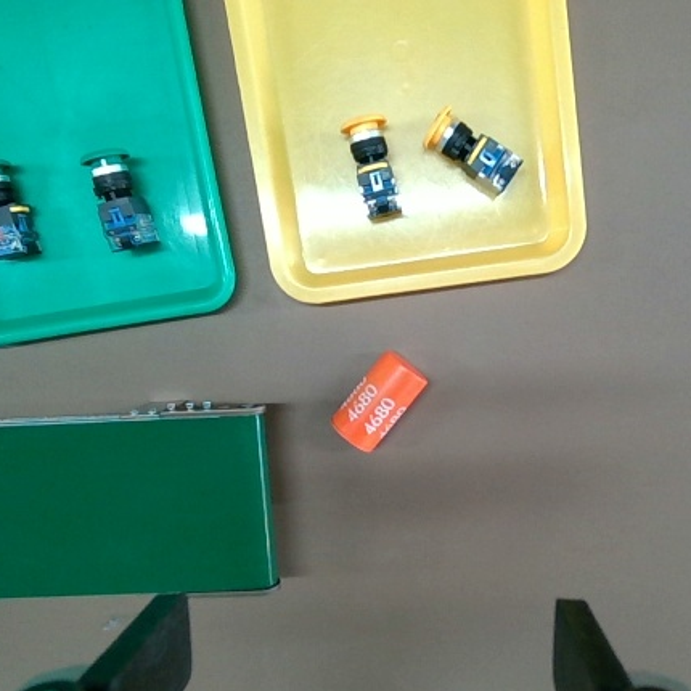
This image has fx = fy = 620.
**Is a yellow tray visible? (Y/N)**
Y

